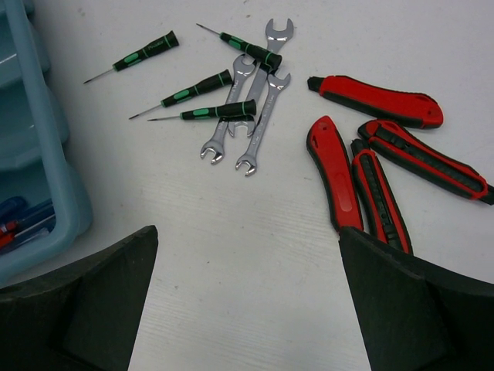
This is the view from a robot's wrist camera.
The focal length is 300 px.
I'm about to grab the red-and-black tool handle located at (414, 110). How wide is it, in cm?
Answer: 3.3 cm
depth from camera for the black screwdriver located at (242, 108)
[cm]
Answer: 36.5 cm
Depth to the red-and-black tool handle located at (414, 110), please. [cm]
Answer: 33.9 cm
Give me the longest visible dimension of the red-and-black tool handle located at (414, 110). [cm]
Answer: 15.7 cm
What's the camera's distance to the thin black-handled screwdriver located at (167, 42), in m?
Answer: 0.415 m
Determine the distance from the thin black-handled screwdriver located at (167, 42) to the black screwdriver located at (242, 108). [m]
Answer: 0.157 m
